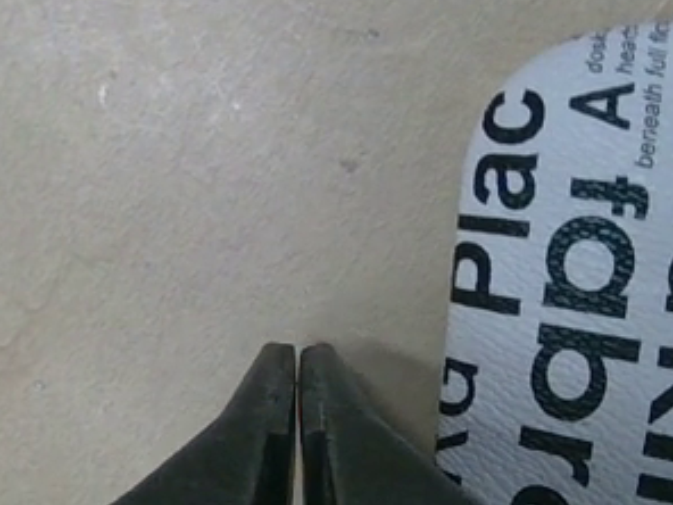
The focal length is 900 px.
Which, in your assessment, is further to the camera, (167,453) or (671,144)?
(167,453)

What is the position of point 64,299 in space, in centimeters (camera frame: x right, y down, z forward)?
(-5.1, 0.9, 16.4)

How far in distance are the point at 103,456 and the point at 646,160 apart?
10.9 cm

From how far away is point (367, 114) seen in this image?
15.5cm

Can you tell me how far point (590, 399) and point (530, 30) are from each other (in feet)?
0.213

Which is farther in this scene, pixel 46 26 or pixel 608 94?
pixel 46 26

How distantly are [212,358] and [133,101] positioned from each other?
0.159ft

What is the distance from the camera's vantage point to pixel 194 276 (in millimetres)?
161

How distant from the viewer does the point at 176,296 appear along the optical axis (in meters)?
0.162

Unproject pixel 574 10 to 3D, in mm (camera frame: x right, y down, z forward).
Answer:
(39, -40, 150)

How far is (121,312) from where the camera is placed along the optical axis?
0.163m

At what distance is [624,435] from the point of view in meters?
0.117

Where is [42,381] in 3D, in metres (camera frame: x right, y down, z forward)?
(-0.056, 0.024, 0.166)

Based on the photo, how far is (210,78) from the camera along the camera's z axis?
0.158 m

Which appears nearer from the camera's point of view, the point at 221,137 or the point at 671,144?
the point at 671,144

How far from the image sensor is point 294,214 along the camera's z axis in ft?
0.518

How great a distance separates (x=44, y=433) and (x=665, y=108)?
0.401ft

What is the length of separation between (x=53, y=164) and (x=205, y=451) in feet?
0.278

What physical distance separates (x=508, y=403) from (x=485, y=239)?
23mm

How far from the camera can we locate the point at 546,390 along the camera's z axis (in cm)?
12.1

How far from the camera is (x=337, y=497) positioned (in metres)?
0.084
